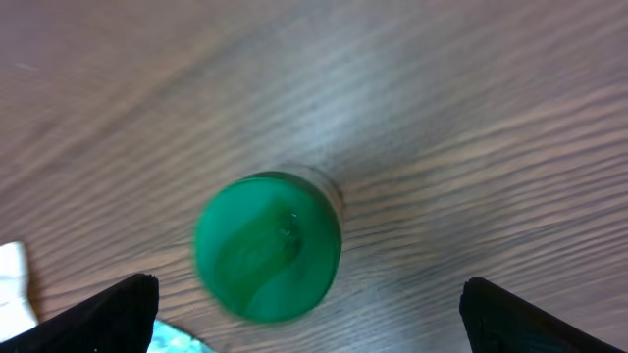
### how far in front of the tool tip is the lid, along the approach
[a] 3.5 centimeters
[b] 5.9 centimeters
[a] 3.5 centimeters

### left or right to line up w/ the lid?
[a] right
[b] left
[b] left

